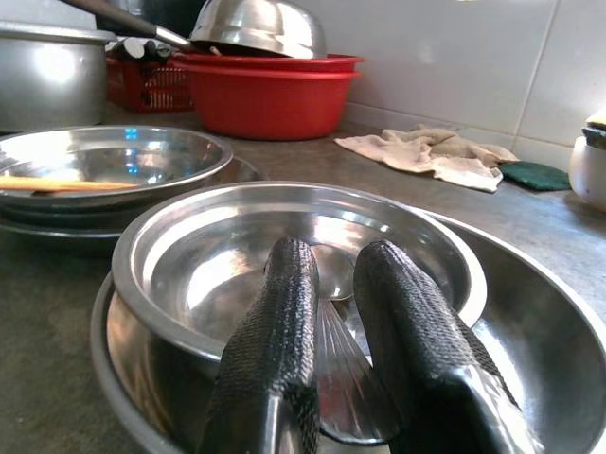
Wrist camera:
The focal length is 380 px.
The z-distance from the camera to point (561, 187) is 41.3cm.
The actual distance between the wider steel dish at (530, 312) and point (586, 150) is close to 25.6cm.
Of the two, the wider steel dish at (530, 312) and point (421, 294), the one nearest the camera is point (421, 294).
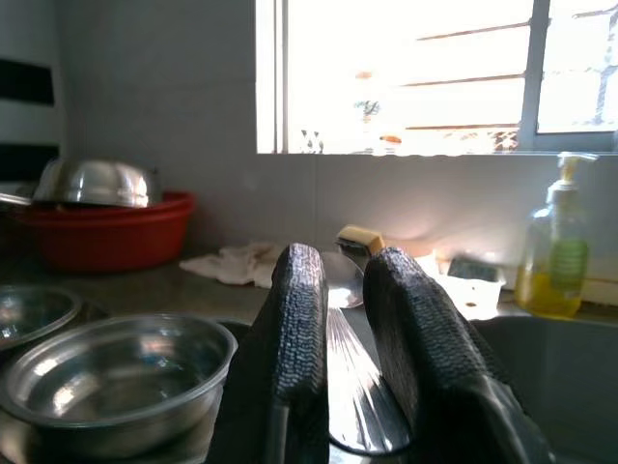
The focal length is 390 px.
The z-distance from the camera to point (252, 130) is 76.1cm.
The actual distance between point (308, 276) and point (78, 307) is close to 33.6cm.
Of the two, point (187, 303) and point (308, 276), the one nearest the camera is point (308, 276).
